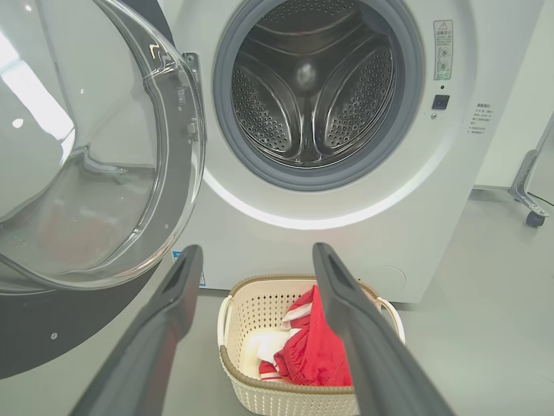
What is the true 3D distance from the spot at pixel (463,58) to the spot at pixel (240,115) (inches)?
The distance is about 13.3 in.
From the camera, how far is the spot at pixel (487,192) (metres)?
Approximately 1.170 m.
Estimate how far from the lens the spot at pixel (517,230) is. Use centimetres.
Estimated at 112.7 cm.
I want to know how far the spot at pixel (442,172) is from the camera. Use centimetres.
Depth: 48.5 cm.
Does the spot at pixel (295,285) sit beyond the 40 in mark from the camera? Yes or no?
No
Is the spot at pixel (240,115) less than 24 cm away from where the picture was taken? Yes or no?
No
